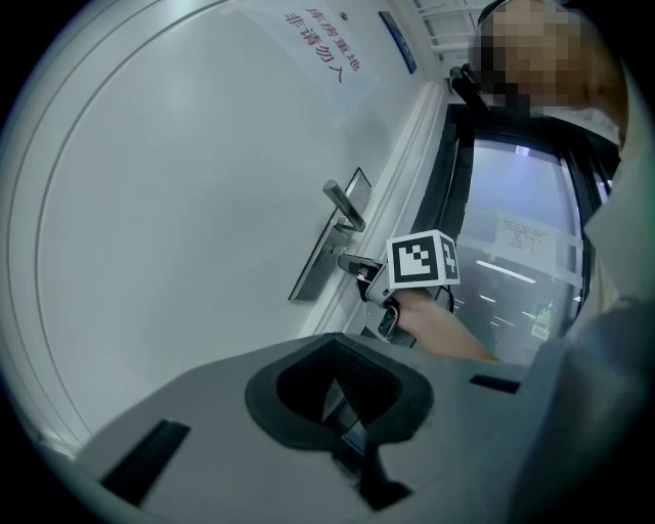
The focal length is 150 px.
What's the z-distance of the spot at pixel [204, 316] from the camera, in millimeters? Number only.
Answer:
202
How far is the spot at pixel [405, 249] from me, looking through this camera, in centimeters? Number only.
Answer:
17.3
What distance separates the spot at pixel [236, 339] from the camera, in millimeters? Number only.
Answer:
252
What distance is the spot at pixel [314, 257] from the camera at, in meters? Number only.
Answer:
0.314
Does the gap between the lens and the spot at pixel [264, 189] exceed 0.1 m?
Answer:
Yes
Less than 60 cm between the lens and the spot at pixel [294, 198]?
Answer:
Yes
